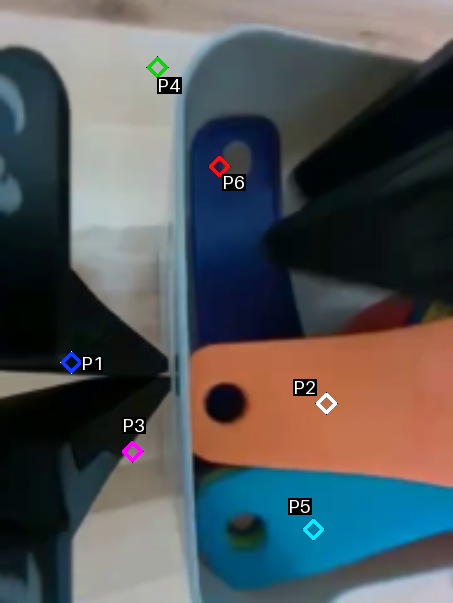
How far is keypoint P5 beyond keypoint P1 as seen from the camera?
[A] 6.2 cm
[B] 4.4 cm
B
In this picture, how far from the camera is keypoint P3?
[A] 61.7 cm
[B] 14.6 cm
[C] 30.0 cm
B
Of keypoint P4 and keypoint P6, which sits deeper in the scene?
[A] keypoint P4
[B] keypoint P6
A
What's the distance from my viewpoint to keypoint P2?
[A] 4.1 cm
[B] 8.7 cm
B
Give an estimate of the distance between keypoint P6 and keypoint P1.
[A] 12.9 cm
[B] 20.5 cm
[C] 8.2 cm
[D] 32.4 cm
C
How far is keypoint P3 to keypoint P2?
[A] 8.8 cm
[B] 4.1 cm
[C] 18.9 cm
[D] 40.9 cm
A
